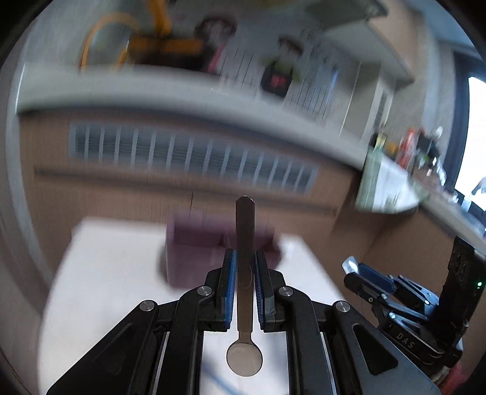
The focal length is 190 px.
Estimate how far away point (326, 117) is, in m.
0.975
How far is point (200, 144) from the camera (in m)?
0.341
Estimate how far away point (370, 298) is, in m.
0.181
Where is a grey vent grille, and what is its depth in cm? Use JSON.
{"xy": [122, 145], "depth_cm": 29.0}
